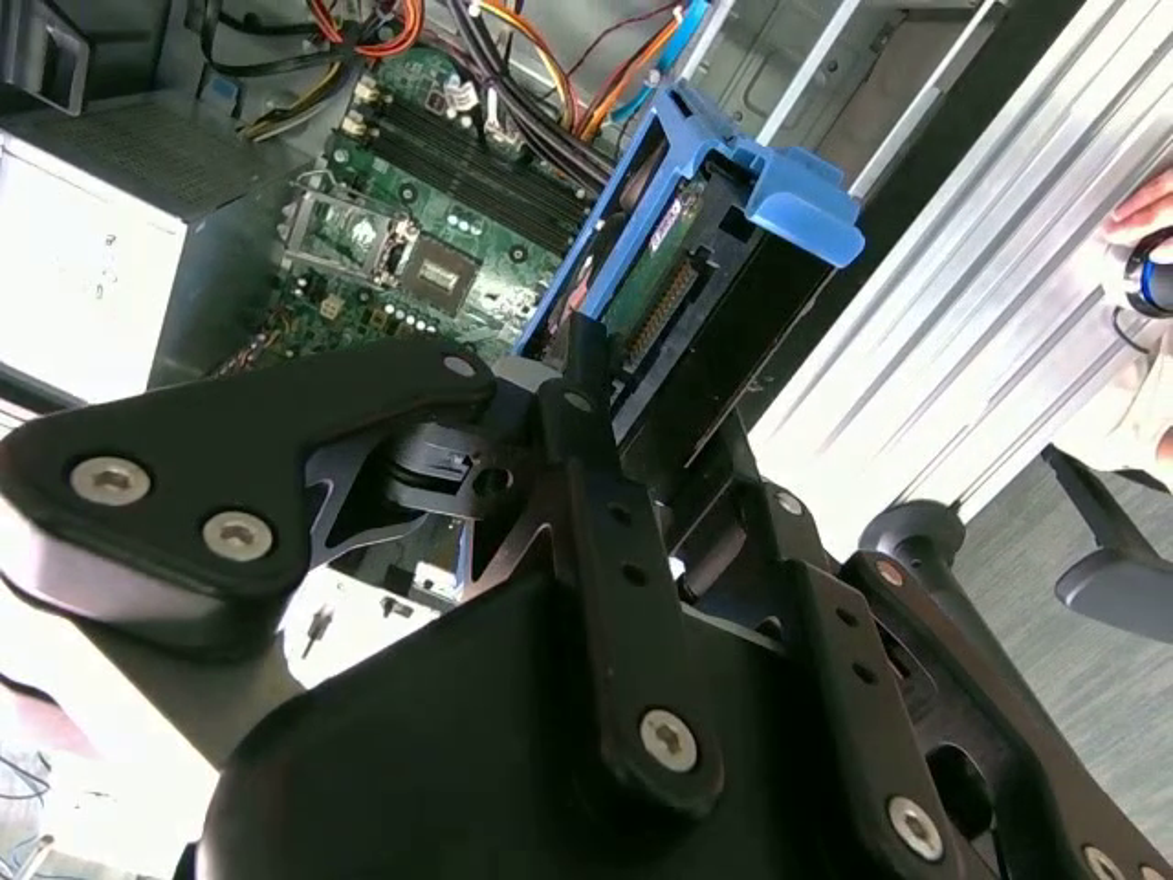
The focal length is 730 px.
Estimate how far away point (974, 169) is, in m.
0.430
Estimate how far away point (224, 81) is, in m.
0.416
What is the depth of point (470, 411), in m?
0.106
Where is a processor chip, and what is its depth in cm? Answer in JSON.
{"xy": [437, 275], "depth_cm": 46.0}
